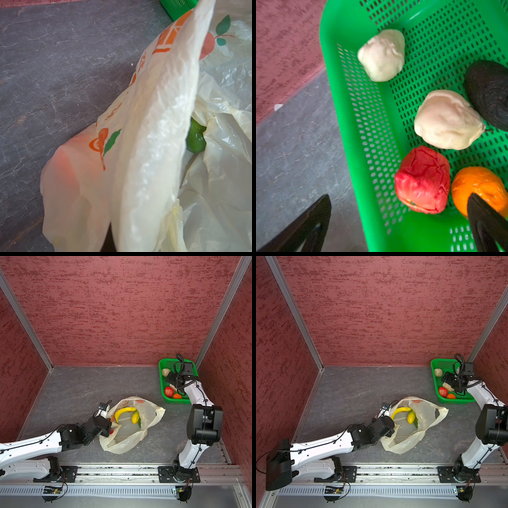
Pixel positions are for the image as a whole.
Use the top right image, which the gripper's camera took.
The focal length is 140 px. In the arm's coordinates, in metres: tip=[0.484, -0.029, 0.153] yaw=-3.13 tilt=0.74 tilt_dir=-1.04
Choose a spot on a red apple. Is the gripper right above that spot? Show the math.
Red apple: at (422, 181)
Spot straight below the gripper: (420, 180)
Error right in the picture ~ 0.001 m
Error up in the picture ~ -0.001 m
Picture right, in the arm's axes = (cos(yaw), sin(yaw)) = (cos(-3.13), sin(-3.13)) = (-1.000, -0.012)
Picture up, in the arm's axes = (-sin(yaw), cos(yaw)) = (0.012, -1.000)
Move = error right * picture right + error up * picture up = 0.001 * (-1.000, -0.012) + (-0.001) * (0.012, -1.000) = (-0.001, 0.001) m
Target = tip + move = (0.484, -0.029) + (-0.001, 0.001) = (0.483, -0.028) m
Distance to move = sqrt((-0.001)**2 + 0.001**2) = 0.001 m
Lined up (within 0.02 m)? 0.001 < 0.02, so yes
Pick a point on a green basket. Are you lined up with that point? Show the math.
Green basket: at (332, 65)
Spot straight below the gripper: (420, 180)
Error right in the picture ~ -0.108 m
Error up in the picture ~ 0.137 m
Picture right, in the arm's axes = (cos(yaw), sin(yaw)) = (cos(-3.13), sin(-3.13)) = (-1.000, -0.012)
Picture up, in the arm's axes = (-sin(yaw), cos(yaw)) = (0.012, -1.000)
Move = error right * picture right + error up * picture up = -0.108 * (-1.000, -0.012) + 0.137 * (0.012, -1.000) = (0.110, -0.136) m
Target = tip + move = (0.484, -0.029) + (0.110, -0.136) = (0.594, -0.165) m
Distance to move = sqrt(0.110**2 + (-0.136)**2) = 0.175 m
Lined up (within 0.02 m)? 0.175 >= 0.02, so no
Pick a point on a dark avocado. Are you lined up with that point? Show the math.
Dark avocado: at (503, 96)
Spot straight below the gripper: (420, 180)
Error right in the picture ~ 0.086 m
Error up in the picture ~ 0.082 m
Picture right, in the arm's axes = (cos(yaw), sin(yaw)) = (cos(-3.13), sin(-3.13)) = (-1.000, -0.012)
Picture up, in the arm's axes = (-sin(yaw), cos(yaw)) = (0.012, -1.000)
Move = error right * picture right + error up * picture up = 0.086 * (-1.000, -0.012) + 0.082 * (0.012, -1.000) = (-0.085, -0.083) m
Target = tip + move = (0.484, -0.029) + (-0.085, -0.083) = (0.399, -0.112) m
Distance to move = sqrt((-0.085)**2 + (-0.083)**2) = 0.119 m
Lined up (within 0.02 m)? 0.119 >= 0.02, so no
